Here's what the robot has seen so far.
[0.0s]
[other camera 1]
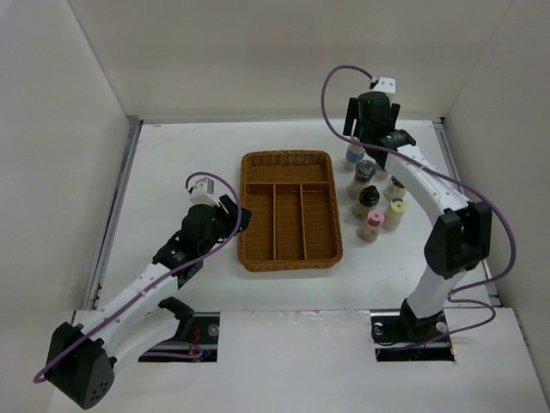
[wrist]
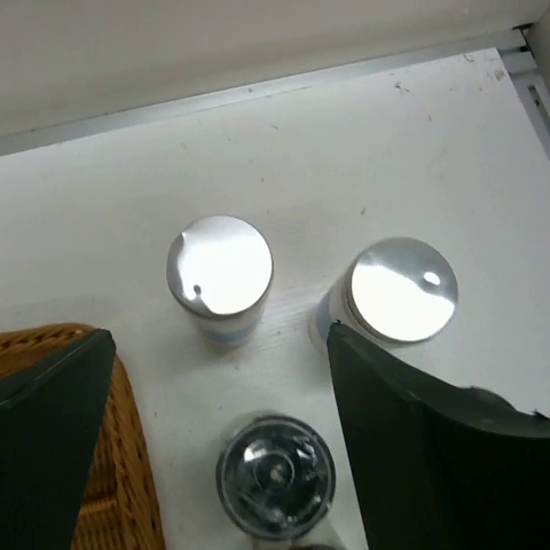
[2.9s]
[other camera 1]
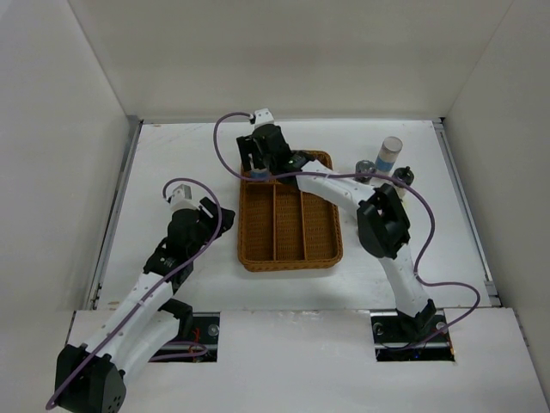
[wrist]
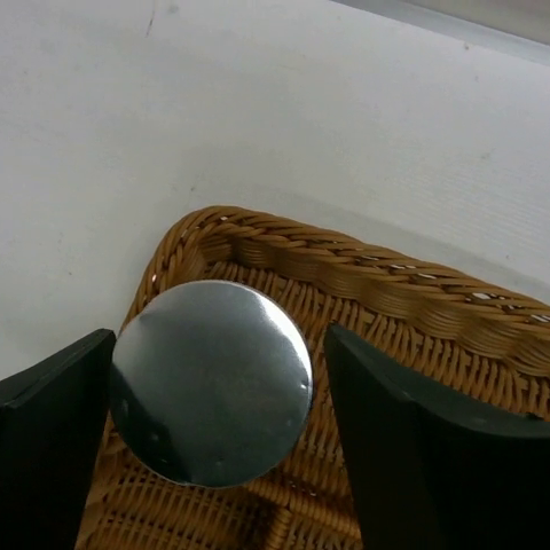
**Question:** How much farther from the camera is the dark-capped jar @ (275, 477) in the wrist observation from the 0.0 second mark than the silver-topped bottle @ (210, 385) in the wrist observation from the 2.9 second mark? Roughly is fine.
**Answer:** 11 cm

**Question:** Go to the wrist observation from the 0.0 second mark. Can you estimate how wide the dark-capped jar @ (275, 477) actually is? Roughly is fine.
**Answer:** 6 cm

